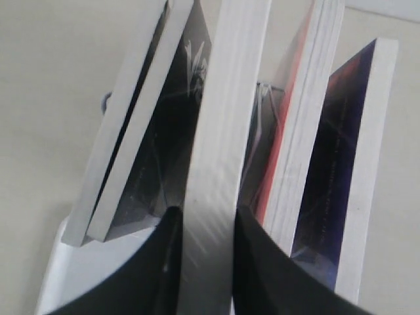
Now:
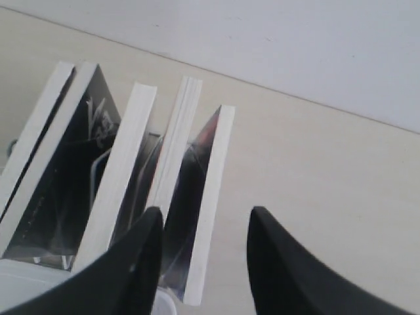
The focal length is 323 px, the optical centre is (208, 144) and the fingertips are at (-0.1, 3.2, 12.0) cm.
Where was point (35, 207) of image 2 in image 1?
[136, 179]
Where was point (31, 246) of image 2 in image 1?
[134, 221]
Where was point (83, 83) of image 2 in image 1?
[181, 20]
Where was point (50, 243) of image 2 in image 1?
[155, 206]
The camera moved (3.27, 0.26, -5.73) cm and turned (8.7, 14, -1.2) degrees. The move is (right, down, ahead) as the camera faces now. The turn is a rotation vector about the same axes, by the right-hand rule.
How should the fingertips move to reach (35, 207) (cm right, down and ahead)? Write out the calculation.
Same point in image 1: (136, 179)
Lens distortion: small
Corrected for the turn = (136, 179) rotated by (-8.7, -14, 1.2) degrees = (41, 233)
Shift in y = 233 - 207 = 26 px
Pixels from centre = 233 - 144 = 89 px
Depth = (focal length * move down - pixels from centre * move ahead) / shift = (323 * 0.26 - 89 * (-5.73)) / 26 = (83.98 - (-509.97)) / 26 = 593.95 / 26 = 22.8 cm
Right of the camera = (x - centre x) * depth / focal length = (35 - 208) * 22.8 / 323 = -12.2 cm
Down from the camera = (y - centre y) * depth / focal length = (207 - 144) * 22.8 / 323 = 4.4 cm
From the fingertips = (right, down, depth) - fingertips = (-12.2, 4.4, 22.8) - (-0.1, 3.2, 12.0) = (-12.1, 1.2, 10.8) cm
Is that point where the fingertips would close? no
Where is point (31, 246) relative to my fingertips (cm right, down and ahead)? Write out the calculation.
Same point in image 1: (134, 221)
Lens distortion: small
Corrected for the turn = (134, 221) rotated by (-8.7, -14, 1.2) degrees = (35, 283)
Shift in y = 283 - 246 = 37 px
Pixels from centre = 283 - 144 = 139 px
Depth = (focal length * move down - pixels from centre * move ahead) / shift = (323 * 0.26 - 139 * (-5.73)) / 37 = (83.98 - (-796.47)) / 37 = 880.45 / 37 = 23.8 cm
Right of the camera = (x - centre x) * depth / focal length = (31 - 208) * 23.8 / 323 = -13.0 cm
Down from the camera = (y - centre y) * depth / focal length = (246 - 144) * 23.8 / 323 = 7.5 cm
From the fingertips = (right, down, depth) - fingertips = (-13.0, 7.5, 23.8) - (-0.1, 3.2, 12.0) = (-12.9, 4.3, 11.8) cm
Is that point where the fingertips would close? no
